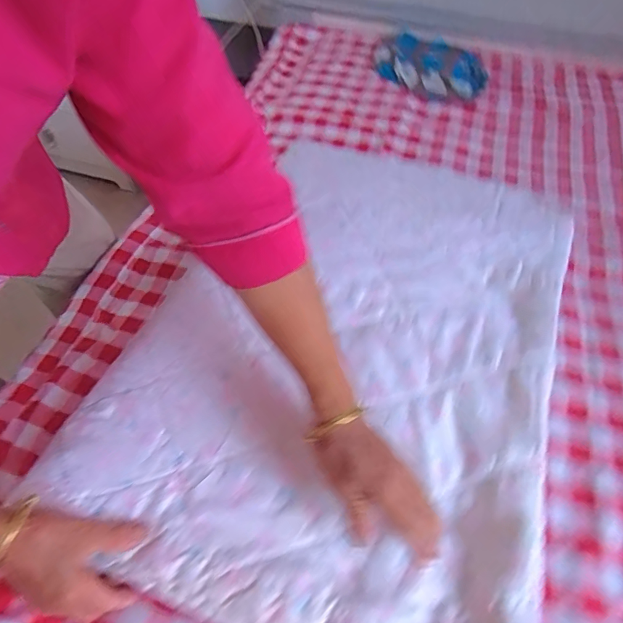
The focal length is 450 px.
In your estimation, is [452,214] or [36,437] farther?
[452,214]

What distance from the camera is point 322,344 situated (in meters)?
0.394

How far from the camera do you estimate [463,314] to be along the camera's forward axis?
0.566 metres

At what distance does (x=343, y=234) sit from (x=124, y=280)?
336 millimetres

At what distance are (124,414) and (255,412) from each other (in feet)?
0.434

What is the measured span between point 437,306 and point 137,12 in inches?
17.37

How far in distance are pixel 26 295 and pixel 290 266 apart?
60.6cm

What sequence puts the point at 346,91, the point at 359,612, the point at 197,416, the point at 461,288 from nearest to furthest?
the point at 359,612, the point at 197,416, the point at 461,288, the point at 346,91

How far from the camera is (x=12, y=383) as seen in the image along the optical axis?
0.569 metres

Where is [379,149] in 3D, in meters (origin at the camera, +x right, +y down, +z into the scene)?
(0.128, -0.305, 0.856)

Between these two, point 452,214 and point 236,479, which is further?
point 452,214

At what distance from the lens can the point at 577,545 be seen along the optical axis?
1.541ft

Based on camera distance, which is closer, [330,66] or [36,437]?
[36,437]

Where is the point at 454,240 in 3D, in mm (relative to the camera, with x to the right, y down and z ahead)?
(198, -98, 629)

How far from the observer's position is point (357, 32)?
3.632 feet

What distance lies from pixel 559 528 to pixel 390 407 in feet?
0.725

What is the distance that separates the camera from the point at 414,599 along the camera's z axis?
39.8cm

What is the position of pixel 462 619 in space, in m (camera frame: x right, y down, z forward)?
(0.131, 0.267, 0.394)

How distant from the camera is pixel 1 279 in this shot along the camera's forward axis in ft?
1.689

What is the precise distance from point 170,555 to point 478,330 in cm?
40.9

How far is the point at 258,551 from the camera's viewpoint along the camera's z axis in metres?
0.400

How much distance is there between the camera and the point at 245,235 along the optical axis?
0.331 meters

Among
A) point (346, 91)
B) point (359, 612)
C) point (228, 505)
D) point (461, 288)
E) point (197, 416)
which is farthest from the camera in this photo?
point (346, 91)
